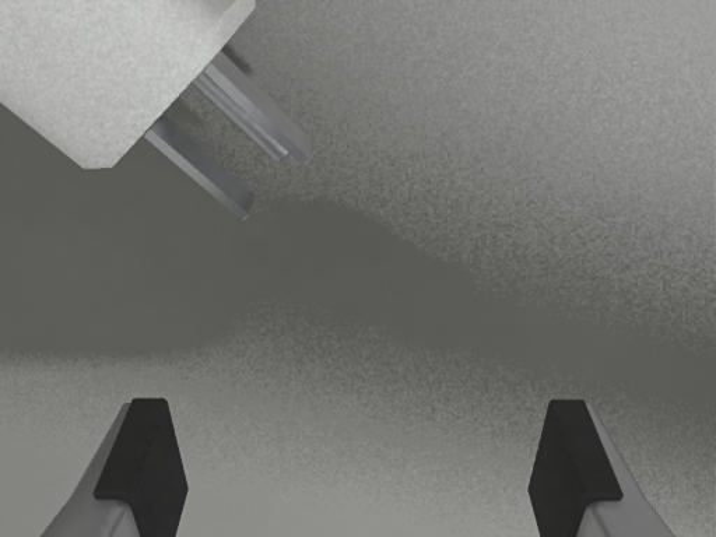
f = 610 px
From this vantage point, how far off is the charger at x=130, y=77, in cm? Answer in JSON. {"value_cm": 6.9}
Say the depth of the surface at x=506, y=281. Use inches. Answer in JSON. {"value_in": 5.0}
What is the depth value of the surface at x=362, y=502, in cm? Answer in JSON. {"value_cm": 16.7}
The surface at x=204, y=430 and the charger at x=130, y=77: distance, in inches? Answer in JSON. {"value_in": 4.1}
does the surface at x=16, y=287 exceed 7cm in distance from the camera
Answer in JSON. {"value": true}
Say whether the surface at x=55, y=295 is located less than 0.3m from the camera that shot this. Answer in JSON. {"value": true}
